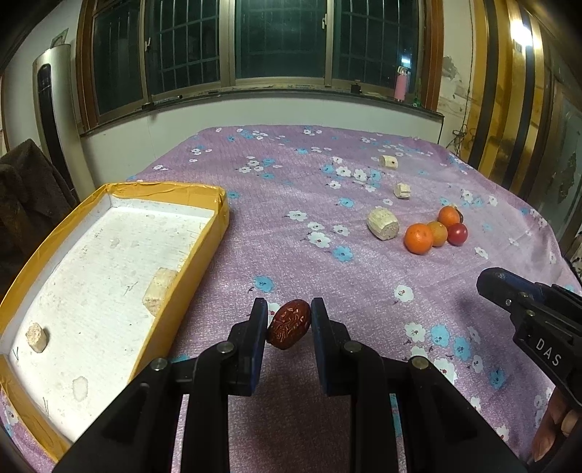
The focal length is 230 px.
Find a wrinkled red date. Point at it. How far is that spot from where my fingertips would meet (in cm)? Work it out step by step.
Where the fingertips would meet: at (288, 304), depth ≈ 13.1 cm
Wrinkled red date: at (291, 321), depth ≈ 10.7 cm
Ahead = object depth - fingertip depth = 10.7 - 13.1 = -2.4 cm
Right of the fingertips ≈ 0.2 cm
Down from the fingertips ≈ 0.2 cm
Straight-line distance = √(ahead² + right² + down²) = √((-2.4)² + 0.2² + 0.2²) = 2.4 cm
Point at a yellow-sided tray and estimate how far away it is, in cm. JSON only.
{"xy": [110, 285], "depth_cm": 16.9}
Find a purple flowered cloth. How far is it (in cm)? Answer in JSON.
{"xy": [302, 187], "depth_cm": 31.4}
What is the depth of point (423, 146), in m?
0.514
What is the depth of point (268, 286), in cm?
18.4
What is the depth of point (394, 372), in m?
0.066
